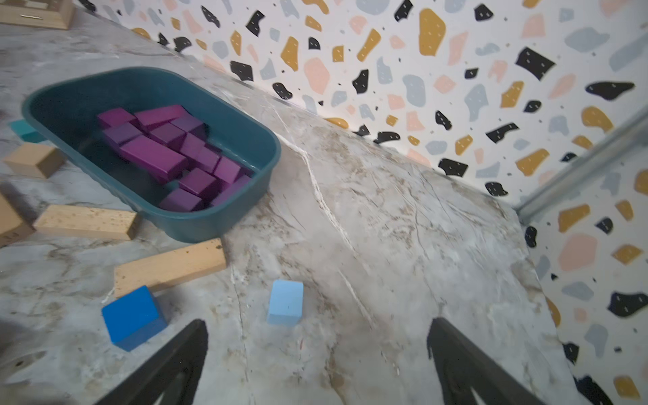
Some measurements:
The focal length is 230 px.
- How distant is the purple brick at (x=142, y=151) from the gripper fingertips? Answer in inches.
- 10.6 inches
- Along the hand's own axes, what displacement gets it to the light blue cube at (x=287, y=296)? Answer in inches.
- left by 1.2 inches, down by 3.0 inches and forward by 3.4 inches
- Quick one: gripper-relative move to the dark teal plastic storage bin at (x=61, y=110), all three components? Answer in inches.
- left by 11.6 inches, up by 2.3 inches and forward by 8.2 inches
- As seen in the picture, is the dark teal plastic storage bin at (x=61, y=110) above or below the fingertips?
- above
